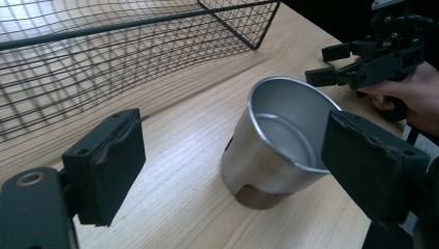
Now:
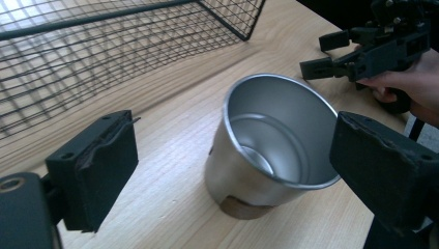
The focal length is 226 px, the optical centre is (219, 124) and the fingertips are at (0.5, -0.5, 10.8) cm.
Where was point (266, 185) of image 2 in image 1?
[284, 169]
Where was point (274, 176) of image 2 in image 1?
[293, 161]
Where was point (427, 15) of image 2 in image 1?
[420, 31]
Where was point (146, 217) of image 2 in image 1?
[169, 203]
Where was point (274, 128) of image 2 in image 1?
[286, 127]
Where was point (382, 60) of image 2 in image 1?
[381, 71]
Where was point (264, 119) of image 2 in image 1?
[277, 119]
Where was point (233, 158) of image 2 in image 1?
[256, 146]
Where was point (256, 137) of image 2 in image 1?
[269, 135]
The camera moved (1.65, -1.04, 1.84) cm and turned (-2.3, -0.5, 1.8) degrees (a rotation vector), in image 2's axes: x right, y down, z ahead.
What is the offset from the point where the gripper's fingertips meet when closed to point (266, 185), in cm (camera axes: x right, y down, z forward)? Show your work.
In image 1: (284, 169)
Lens distortion: small
With the camera's turn undone = (284, 169) rotated by (2.3, 0.5, -1.8) degrees = (287, 158)
Parallax in y = 158 - 185 = -27 px
Pixels from centre = 158 - 124 = 34 px
Depth = (focal length * move down - pixels from centre * move ahead) / parallax = (226 * (-1.04) - 34 * 1.84) / (-27) = (-235.04 - 62.56) / (-27) = -297.6 / (-27) = 11.0 cm
Right of the camera = (x - centre x) * depth / focal length = (266 - 219) * 11.0 / 226 = 2.3 cm
Down from the camera = (y - centre y) * depth / focal length = (185 - 124) * 11.0 / 226 = 3.0 cm
From the fingertips = (right, down, depth) - fingertips = (2.3, 3.0, 11.0) - (0.5, -0.5, 10.8) = (1.8, 3.5, 0.2) cm
Would the fingertips close on that exact spot? no
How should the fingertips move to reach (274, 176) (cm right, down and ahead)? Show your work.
In image 1: (293, 161)
Lens distortion: small
With the camera's turn undone = (293, 161) rotated by (2.3, 0.5, -1.8) degrees = (296, 149)
Parallax in y = 149 - 176 = -27 px
Pixels from centre = 149 - 124 = 25 px
Depth = (focal length * move down - pixels from centre * move ahead) / parallax = (226 * (-1.04) - 25 * 1.84) / (-27) = (-235.04 - 46) / (-27) = -281.04 / (-27) = 10.4 cm
Right of the camera = (x - centre x) * depth / focal length = (274 - 219) * 10.4 / 226 = 2.5 cm
Down from the camera = (y - centre y) * depth / focal length = (176 - 124) * 10.4 / 226 = 2.4 cm
From the fingertips = (right, down, depth) - fingertips = (2.5, 2.4, 10.4) - (0.5, -0.5, 10.8) = (2.0, 2.9, -0.4) cm
Would the fingertips close on that exact spot? no
